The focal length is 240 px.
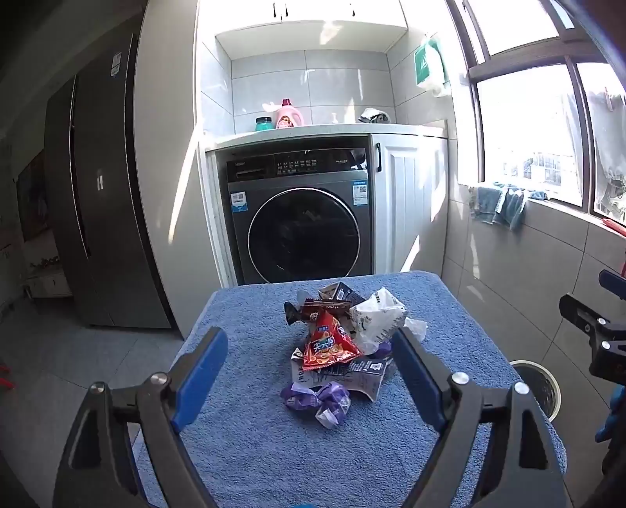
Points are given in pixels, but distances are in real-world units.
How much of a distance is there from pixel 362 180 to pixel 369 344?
792 mm

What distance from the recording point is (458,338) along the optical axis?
35.9 centimetres

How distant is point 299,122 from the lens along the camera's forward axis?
132.1 centimetres

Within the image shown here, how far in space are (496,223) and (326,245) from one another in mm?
718

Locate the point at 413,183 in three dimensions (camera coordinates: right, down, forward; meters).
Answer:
(0.477, -0.367, 0.985)

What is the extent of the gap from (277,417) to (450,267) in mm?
1136

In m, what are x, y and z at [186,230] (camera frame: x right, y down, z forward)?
(-0.517, -0.138, 0.912)

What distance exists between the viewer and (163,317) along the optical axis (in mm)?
1131

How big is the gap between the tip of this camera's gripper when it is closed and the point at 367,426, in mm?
217

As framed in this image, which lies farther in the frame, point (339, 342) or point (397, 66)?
point (397, 66)

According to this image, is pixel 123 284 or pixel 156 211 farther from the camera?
pixel 123 284

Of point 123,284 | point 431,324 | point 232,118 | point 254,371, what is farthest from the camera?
point 232,118

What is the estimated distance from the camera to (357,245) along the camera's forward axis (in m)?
1.027

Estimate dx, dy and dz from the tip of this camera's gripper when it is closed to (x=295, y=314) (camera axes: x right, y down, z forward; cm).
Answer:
(-2.1, 4.6, 24.7)

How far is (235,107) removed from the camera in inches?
52.02

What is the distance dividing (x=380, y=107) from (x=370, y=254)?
109.5 cm

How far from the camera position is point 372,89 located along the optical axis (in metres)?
1.306

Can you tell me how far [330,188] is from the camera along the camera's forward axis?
3.089 ft

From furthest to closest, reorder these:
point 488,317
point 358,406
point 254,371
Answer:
1. point 488,317
2. point 254,371
3. point 358,406

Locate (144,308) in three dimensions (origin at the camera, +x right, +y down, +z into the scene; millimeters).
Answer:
(-929, 252, 1107)

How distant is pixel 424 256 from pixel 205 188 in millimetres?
1072

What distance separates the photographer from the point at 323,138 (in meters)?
0.908

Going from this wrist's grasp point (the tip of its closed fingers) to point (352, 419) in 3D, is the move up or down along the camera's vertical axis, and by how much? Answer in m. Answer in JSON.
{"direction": "down", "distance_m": 0.164}

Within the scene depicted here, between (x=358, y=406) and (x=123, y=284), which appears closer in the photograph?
(x=358, y=406)

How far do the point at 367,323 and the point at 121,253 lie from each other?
1255 millimetres

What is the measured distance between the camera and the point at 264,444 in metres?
0.228

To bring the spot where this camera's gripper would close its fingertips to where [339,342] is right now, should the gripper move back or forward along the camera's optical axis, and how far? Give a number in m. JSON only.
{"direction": "forward", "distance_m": 0.181}
